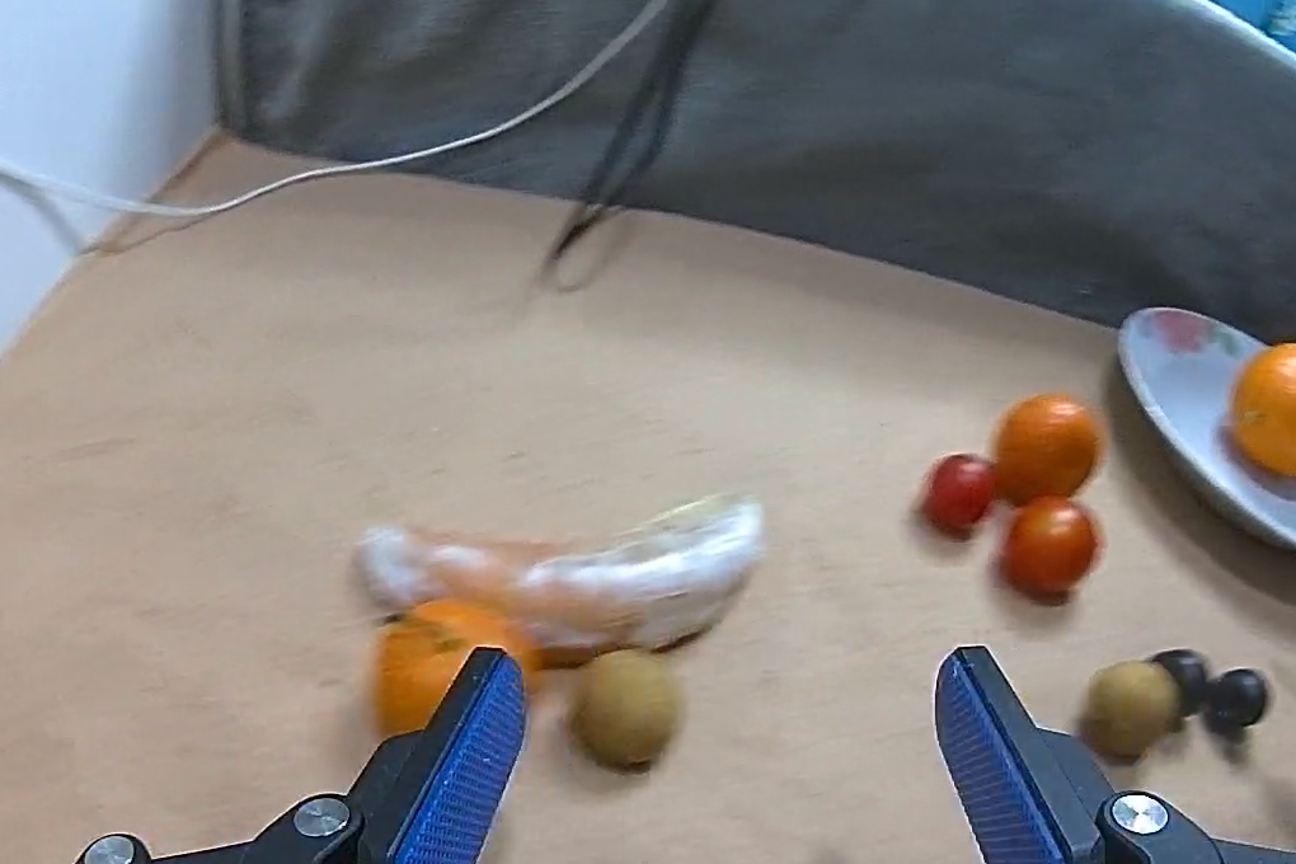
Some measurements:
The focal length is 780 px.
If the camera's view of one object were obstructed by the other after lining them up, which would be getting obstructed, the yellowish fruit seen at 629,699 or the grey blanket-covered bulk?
the grey blanket-covered bulk
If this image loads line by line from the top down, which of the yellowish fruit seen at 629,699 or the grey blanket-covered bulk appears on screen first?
the grey blanket-covered bulk
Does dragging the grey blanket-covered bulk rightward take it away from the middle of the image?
yes
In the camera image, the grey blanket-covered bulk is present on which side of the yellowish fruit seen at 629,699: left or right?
right
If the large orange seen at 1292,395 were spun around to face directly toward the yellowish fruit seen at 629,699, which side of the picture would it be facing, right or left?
left
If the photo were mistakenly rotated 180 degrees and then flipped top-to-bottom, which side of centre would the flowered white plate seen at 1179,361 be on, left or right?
left
